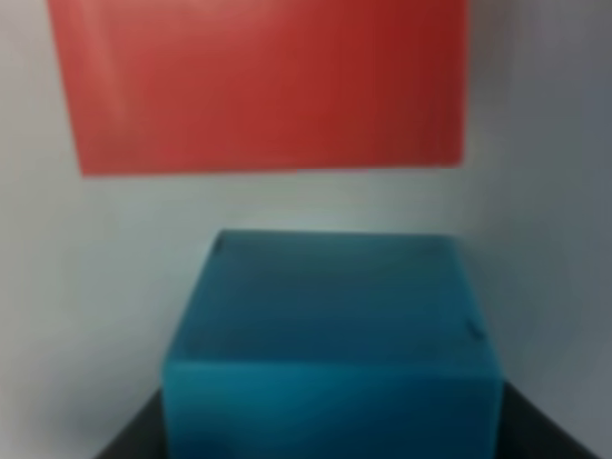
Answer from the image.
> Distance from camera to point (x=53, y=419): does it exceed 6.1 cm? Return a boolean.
True
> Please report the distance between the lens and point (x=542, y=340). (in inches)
5 in.
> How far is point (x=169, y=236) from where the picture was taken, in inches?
4 in.
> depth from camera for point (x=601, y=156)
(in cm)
10 cm.
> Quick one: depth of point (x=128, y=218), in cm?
11 cm.
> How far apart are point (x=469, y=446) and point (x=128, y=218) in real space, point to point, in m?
0.06 m.
